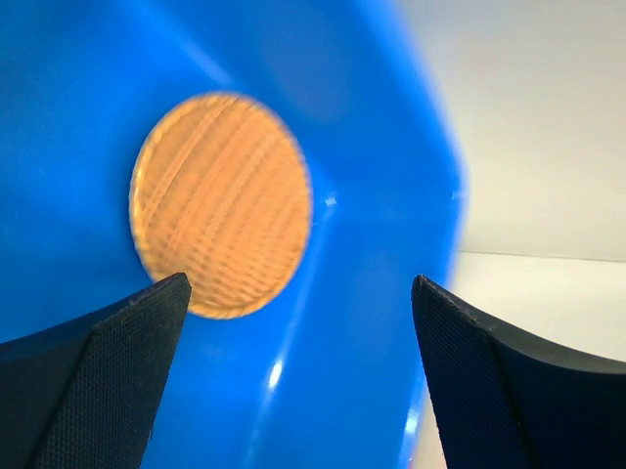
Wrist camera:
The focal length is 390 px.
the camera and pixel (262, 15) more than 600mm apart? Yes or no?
no

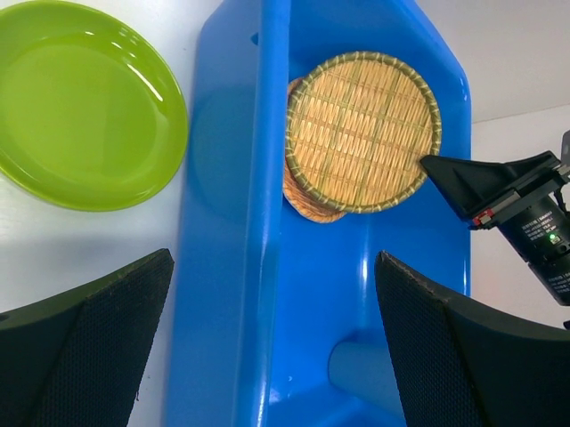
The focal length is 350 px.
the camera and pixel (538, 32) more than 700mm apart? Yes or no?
no

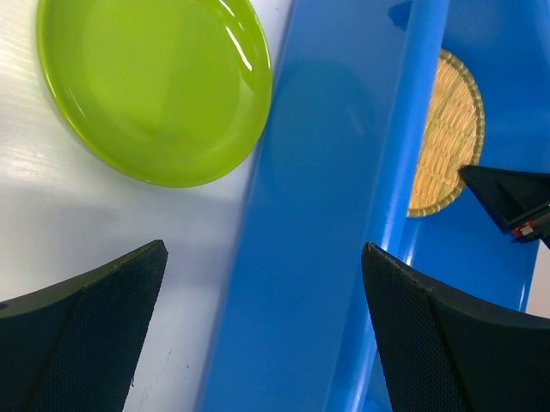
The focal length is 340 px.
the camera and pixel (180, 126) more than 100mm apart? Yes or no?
yes

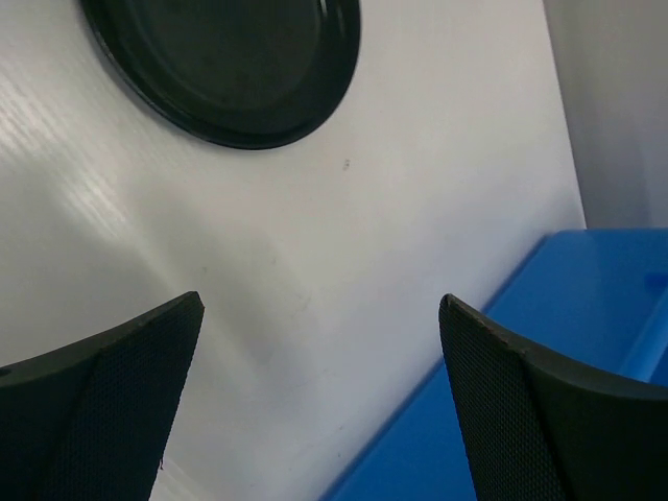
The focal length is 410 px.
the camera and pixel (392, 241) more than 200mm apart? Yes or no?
yes

